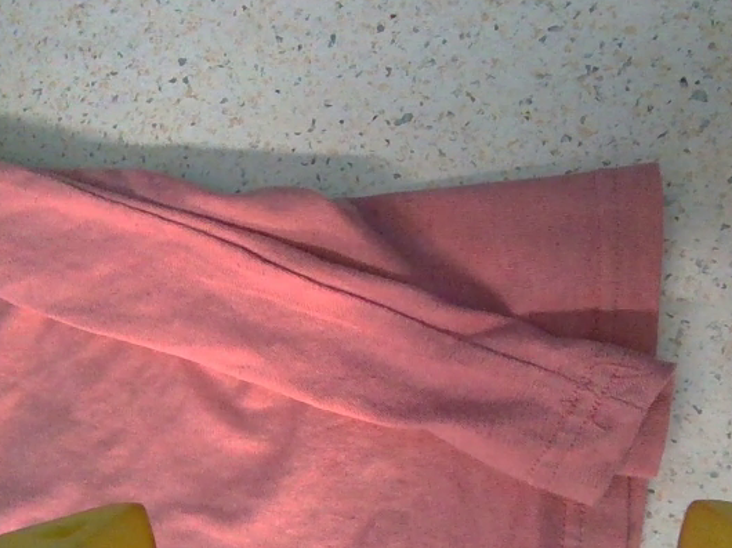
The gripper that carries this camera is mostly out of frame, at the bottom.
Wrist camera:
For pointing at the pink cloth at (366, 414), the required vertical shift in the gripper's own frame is down.
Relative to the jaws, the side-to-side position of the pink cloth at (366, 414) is 0.016 m to the left.
